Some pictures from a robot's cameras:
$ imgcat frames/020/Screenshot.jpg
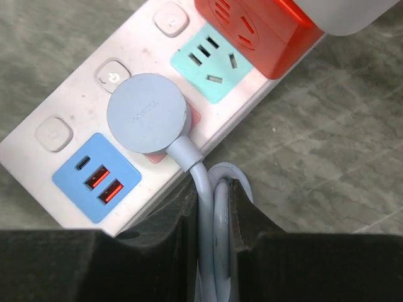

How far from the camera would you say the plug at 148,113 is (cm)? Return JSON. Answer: {"value_cm": 12.3}
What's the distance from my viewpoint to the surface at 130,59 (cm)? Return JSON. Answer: {"value_cm": 14.4}
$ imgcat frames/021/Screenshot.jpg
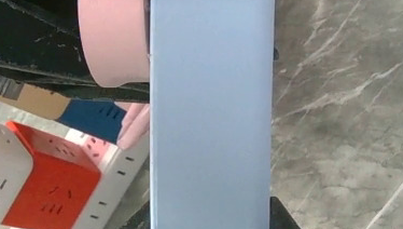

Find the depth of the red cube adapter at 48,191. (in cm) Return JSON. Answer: {"value_cm": 34.1}
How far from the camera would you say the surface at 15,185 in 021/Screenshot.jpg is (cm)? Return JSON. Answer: {"value_cm": 31.6}
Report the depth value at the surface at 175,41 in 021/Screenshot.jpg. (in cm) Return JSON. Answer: {"value_cm": 10.3}
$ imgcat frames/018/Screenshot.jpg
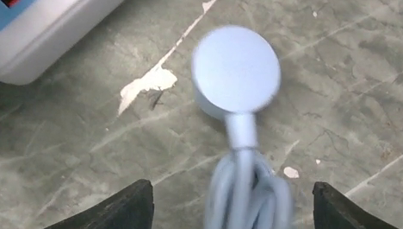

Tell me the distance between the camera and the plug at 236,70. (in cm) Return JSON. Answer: {"value_cm": 15.1}
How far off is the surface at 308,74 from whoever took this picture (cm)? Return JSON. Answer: {"value_cm": 19.0}
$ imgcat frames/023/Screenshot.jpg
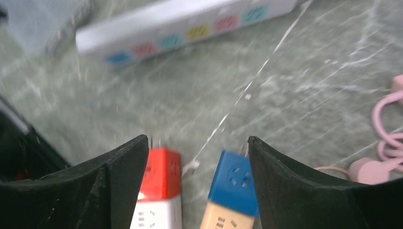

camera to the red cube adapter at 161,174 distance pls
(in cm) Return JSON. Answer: {"value_cm": 24.6}
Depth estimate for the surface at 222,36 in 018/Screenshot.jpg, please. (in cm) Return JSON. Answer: {"value_cm": 15.2}
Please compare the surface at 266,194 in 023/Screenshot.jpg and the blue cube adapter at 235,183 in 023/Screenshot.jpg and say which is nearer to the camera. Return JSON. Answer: {"value": "surface at 266,194 in 023/Screenshot.jpg"}
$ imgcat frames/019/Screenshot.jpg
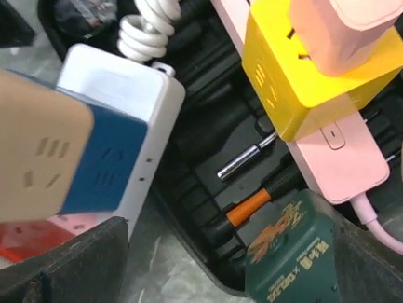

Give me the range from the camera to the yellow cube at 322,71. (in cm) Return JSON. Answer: {"value_cm": 18.0}
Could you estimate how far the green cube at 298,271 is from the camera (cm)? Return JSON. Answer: {"value_cm": 18.4}
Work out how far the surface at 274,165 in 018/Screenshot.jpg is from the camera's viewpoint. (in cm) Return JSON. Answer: {"value_cm": 18.6}
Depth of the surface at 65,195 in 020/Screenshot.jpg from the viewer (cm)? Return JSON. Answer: {"value_cm": 14.4}
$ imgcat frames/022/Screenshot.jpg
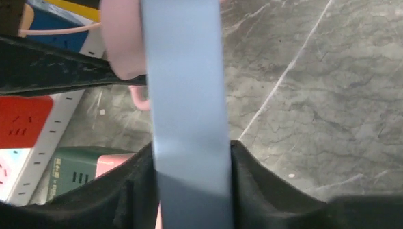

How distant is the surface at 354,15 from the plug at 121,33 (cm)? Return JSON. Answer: {"value_cm": 17.4}
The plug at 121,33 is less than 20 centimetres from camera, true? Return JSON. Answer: {"value": true}
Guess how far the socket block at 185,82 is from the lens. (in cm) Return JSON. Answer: {"value_cm": 10.2}
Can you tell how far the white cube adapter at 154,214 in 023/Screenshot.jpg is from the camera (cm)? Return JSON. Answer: {"value_cm": 24.6}
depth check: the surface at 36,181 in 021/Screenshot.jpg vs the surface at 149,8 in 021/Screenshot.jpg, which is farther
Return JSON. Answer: {"value": "surface at 36,181 in 021/Screenshot.jpg"}
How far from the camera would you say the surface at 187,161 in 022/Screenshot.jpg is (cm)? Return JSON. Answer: {"value_cm": 10.4}
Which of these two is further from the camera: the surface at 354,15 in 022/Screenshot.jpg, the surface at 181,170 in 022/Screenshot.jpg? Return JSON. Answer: {"value": "surface at 354,15 in 022/Screenshot.jpg"}
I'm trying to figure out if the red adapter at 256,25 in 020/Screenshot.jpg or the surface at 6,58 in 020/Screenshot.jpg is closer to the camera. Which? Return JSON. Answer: {"value": "red adapter at 256,25 in 020/Screenshot.jpg"}
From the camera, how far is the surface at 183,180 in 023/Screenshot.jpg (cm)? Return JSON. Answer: {"value_cm": 30.5}
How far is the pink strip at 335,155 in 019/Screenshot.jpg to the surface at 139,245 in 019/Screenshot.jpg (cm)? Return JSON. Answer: {"value_cm": 16.3}
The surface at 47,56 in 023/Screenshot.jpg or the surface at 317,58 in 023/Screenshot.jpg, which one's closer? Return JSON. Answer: {"value": "surface at 317,58 in 023/Screenshot.jpg"}
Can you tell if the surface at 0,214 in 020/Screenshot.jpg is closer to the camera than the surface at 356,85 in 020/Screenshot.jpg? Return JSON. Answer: {"value": false}
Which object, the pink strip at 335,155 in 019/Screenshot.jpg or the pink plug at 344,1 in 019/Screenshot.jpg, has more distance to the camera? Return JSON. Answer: {"value": "pink strip"}
